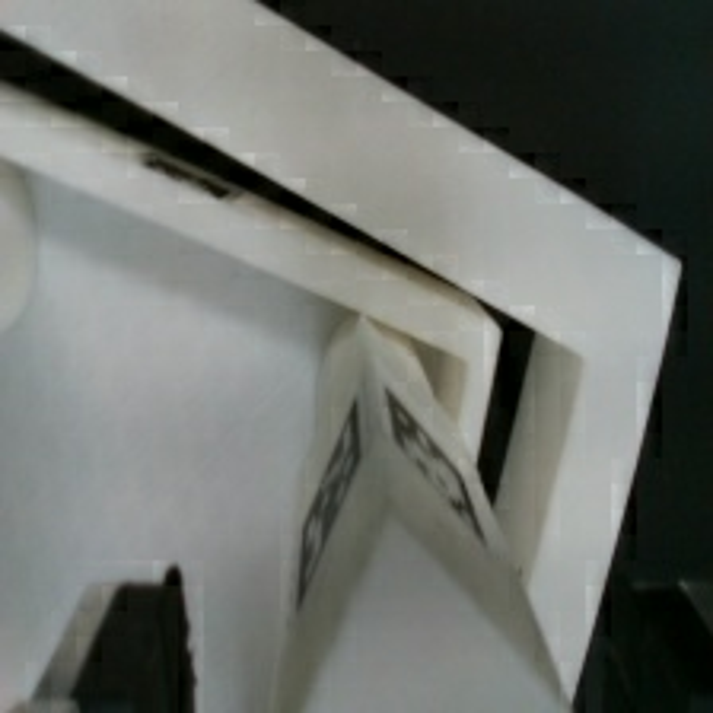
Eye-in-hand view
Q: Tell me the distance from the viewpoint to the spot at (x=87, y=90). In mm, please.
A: 139 mm.
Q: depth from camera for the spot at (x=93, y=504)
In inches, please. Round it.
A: 6 in.
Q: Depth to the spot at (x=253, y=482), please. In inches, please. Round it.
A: 6 in.
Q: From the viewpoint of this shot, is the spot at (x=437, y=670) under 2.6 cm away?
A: No.
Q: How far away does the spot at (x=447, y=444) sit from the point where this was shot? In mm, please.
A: 109 mm.
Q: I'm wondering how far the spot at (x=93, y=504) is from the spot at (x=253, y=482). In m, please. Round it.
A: 0.05 m.
